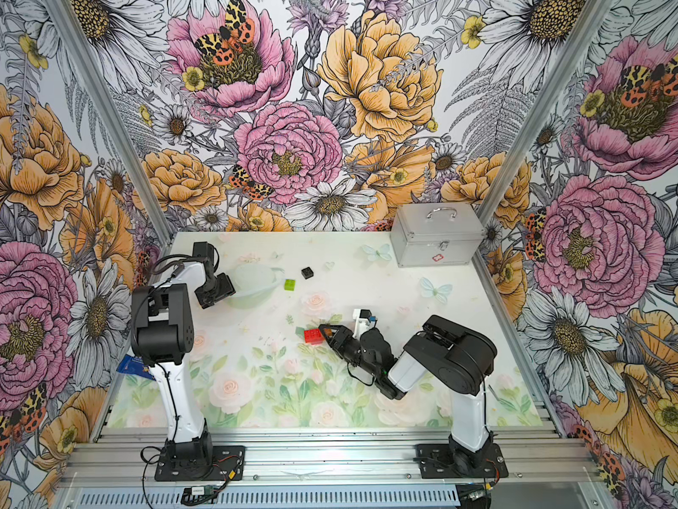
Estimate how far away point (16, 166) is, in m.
0.624
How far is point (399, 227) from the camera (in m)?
1.100
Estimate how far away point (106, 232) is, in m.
0.905
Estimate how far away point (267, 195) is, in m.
1.136
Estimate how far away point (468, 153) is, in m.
1.021
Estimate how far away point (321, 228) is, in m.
1.273
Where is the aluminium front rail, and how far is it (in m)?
(90, 459), 0.828 m
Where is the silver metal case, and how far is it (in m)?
(435, 234), 1.063 m
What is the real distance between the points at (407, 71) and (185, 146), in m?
0.671
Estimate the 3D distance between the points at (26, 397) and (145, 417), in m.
0.263
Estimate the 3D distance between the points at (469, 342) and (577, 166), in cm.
59.7
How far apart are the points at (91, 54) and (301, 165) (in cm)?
60.6
